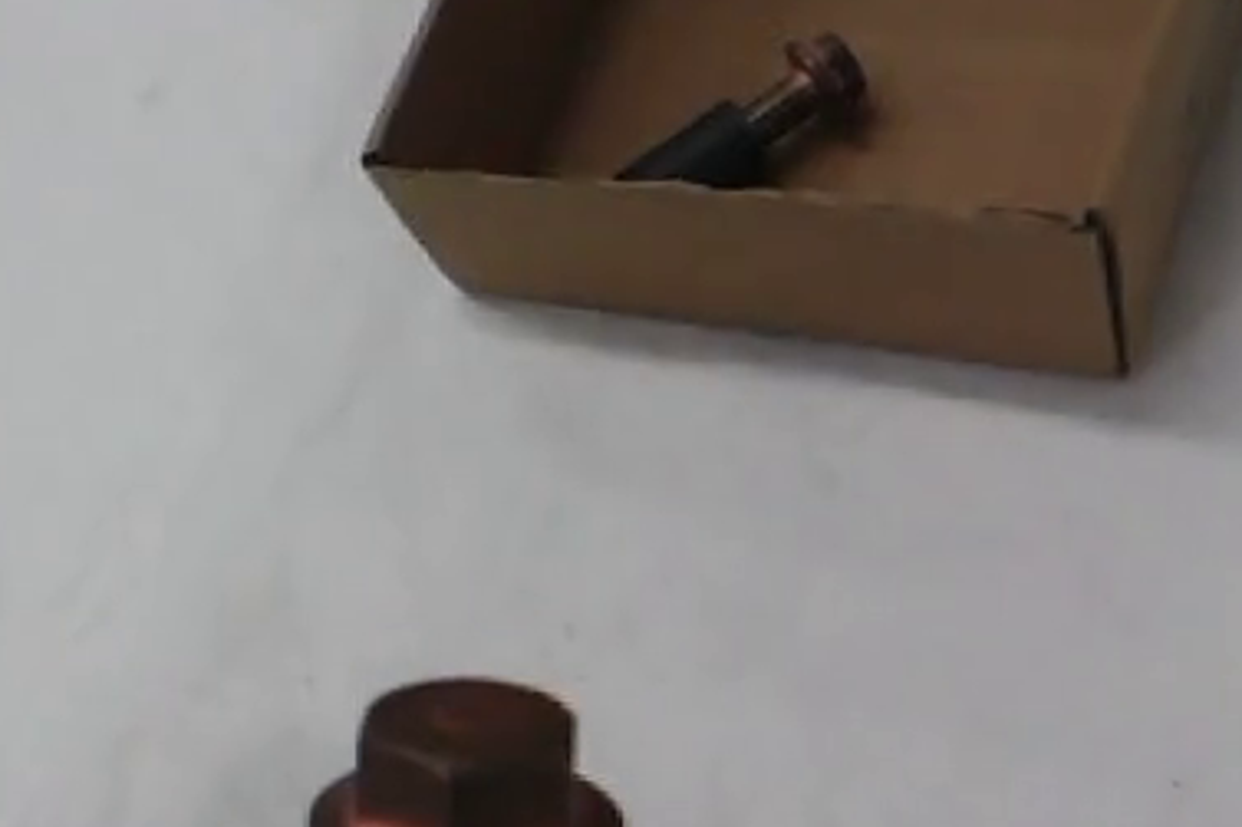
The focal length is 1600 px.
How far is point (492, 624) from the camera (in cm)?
33.7
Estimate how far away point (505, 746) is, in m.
0.096
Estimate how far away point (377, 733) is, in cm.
9.7
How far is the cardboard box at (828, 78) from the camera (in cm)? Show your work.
Real size ≈ 15.4 cm
Edge pixels: (421, 23), (1204, 129)
Size in the image = sqrt((1204 - 421)^2 + (129 - 23)^2) = 790 px
Distance = focal length * real size / size in the image = 1600 * 15.4 / 790 = 31.2 cm
